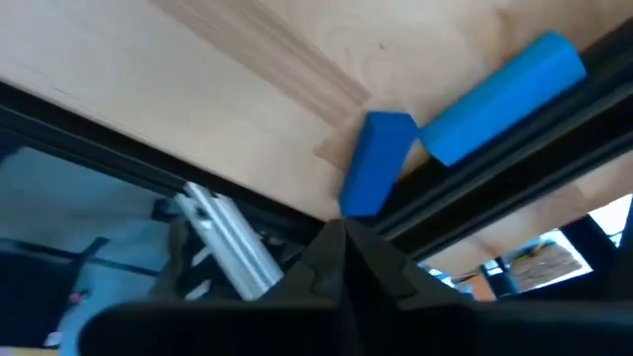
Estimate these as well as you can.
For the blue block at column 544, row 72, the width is 1.1 in.
